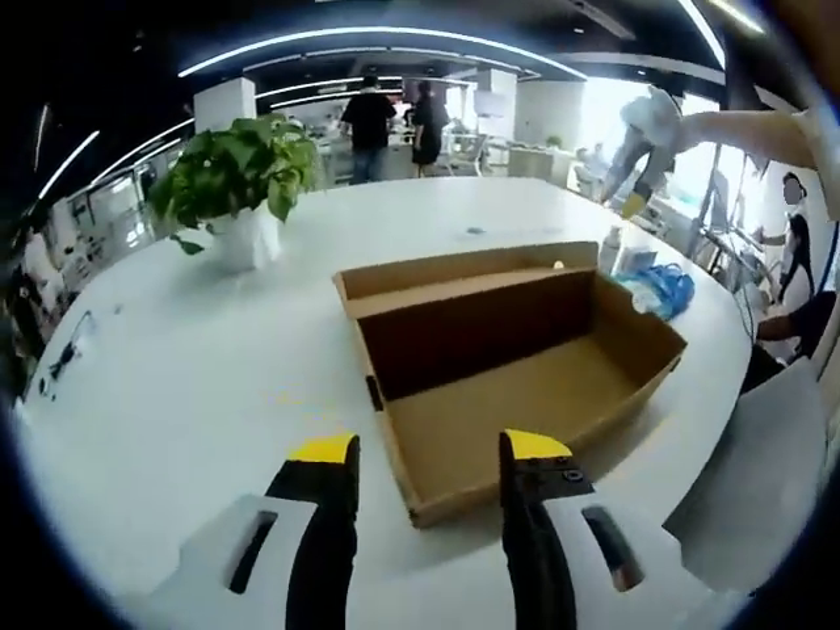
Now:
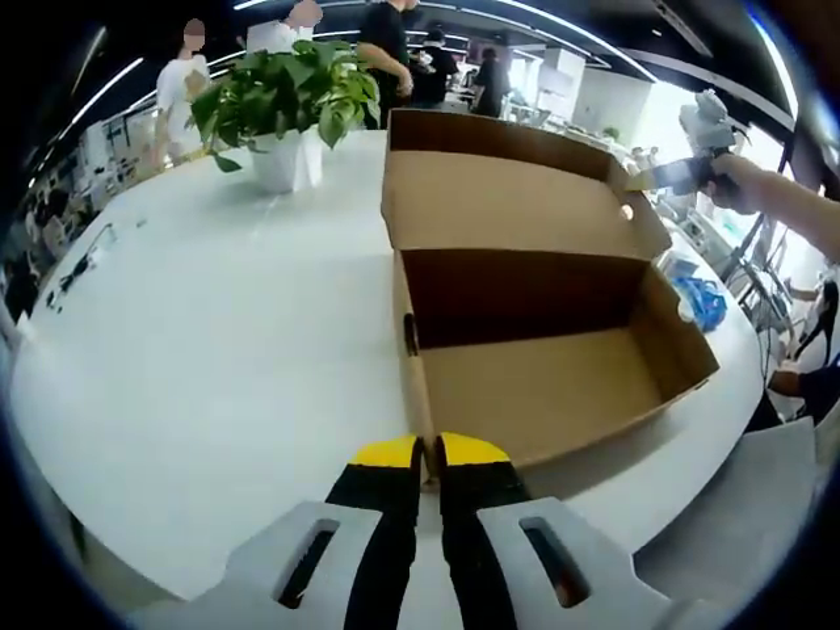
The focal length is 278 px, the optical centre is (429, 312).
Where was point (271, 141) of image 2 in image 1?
[226, 222]
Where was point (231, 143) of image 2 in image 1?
[191, 226]
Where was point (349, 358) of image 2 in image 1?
[333, 422]
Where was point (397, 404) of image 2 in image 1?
[383, 456]
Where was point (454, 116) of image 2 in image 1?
moved
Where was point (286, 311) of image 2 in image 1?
[269, 387]
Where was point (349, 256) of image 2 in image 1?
[317, 325]
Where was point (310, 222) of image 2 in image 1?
[276, 297]
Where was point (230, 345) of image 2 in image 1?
[224, 425]
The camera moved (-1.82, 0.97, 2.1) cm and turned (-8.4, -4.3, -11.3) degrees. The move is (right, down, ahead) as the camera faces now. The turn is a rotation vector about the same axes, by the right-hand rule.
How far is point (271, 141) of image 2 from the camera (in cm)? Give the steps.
Same point in image 1: (226, 222)
Lens distortion: too large to triangulate
Estimated depth ≈ 33.7 cm
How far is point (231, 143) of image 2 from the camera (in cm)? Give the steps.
Same point in image 1: (191, 226)
Lens distortion: too large to triangulate
Estimated depth ≈ 32.0 cm
